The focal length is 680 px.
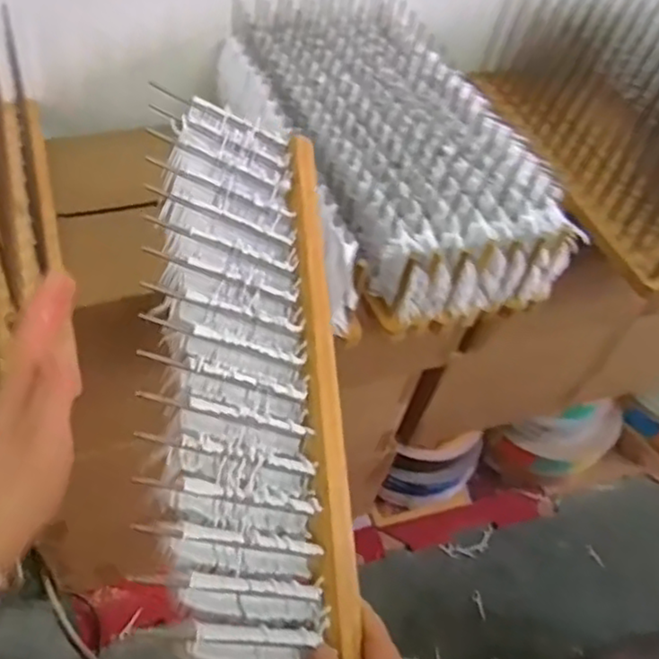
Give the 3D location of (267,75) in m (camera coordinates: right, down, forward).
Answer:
(-0.081, -0.310, 0.884)

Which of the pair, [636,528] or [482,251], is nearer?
[482,251]

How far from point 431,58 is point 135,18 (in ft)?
1.278

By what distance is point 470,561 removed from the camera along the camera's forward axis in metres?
1.533

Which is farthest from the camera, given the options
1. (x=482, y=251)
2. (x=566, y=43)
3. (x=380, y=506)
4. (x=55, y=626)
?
(x=380, y=506)

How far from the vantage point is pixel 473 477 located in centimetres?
168.5

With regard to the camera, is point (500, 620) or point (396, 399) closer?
point (396, 399)

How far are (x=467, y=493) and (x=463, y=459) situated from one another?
12.7 centimetres

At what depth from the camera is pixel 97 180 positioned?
917mm

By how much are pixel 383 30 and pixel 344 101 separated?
0.567 feet

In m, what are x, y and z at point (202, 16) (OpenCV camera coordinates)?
(-0.176, -0.420, 0.969)

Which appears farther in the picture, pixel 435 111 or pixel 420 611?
pixel 420 611

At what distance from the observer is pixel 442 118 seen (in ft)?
2.863

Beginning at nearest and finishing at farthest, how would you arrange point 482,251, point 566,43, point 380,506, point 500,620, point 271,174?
point 271,174, point 482,251, point 566,43, point 500,620, point 380,506

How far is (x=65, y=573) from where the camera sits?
1.291m

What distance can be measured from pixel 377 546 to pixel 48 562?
72.3 centimetres

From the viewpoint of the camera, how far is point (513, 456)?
1.667 metres

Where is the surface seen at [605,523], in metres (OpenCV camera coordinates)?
(0.688, 0.493, 1.750)

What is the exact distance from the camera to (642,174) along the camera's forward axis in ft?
3.179

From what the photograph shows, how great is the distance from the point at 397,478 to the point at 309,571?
1145 millimetres

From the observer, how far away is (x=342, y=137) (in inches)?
31.66

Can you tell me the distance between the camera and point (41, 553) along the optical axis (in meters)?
1.182

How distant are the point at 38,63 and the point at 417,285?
0.574m
